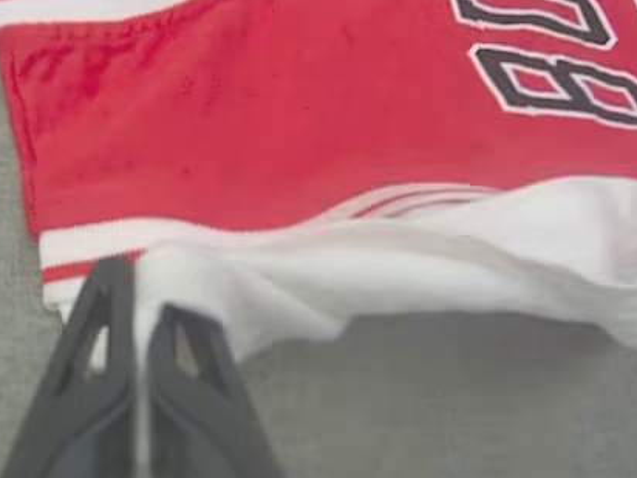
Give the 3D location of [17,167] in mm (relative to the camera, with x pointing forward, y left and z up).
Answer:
(184, 76, 18)

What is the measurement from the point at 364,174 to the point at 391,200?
0.044 feet

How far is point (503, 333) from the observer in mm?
219

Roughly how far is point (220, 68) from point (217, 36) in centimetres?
1.1

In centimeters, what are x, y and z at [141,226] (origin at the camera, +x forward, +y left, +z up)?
(18.3, 4.3, 0.3)

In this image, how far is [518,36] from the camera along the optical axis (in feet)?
0.874

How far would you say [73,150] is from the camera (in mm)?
187

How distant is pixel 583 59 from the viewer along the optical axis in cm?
27.2

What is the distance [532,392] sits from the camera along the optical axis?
21.6 cm

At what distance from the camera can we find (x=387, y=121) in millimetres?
230

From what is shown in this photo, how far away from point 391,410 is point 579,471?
0.054m

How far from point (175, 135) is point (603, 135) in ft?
0.458

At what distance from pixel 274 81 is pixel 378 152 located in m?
0.036

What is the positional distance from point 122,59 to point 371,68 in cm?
7.7

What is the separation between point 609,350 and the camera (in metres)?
0.232

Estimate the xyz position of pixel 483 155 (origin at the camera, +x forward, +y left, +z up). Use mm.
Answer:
(237, -48, 25)

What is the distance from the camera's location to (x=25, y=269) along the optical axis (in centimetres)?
17.4

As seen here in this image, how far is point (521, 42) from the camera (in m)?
0.265
